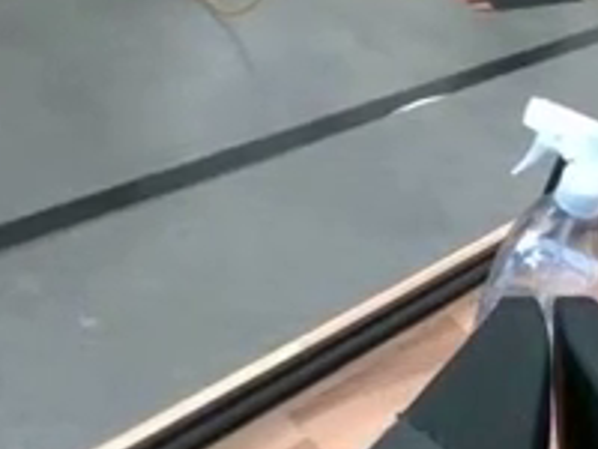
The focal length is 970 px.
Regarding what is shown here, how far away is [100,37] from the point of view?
2689 millimetres

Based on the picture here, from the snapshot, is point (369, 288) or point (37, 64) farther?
point (37, 64)

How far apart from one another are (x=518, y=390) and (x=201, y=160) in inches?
90.02

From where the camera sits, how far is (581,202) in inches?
23.47

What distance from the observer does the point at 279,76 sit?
2.679 m

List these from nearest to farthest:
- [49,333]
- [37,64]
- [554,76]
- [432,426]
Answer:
[432,426]
[49,333]
[37,64]
[554,76]

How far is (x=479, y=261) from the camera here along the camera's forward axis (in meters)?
0.838

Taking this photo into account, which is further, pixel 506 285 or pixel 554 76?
pixel 554 76

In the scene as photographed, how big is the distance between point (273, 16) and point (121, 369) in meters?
1.409

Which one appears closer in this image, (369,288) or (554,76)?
(369,288)

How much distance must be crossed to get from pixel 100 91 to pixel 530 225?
2.010 meters

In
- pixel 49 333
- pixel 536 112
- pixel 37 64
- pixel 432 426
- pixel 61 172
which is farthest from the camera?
pixel 37 64

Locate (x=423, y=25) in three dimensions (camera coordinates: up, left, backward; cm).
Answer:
(63.2, -39.9, -303.1)

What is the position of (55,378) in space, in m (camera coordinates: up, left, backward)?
(-0.267, 0.415, -1.813)

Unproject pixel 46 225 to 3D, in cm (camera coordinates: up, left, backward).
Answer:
(0.1, 50.5, -210.8)

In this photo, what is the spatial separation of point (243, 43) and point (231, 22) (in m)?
0.130

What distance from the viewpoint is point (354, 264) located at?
2.141m

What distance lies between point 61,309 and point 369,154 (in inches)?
34.77

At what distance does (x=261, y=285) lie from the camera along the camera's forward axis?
205.6 cm

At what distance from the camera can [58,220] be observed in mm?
2130

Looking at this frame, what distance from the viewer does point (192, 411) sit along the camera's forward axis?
0.683 metres

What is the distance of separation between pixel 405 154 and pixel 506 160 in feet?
0.928

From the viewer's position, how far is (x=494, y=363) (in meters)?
0.085
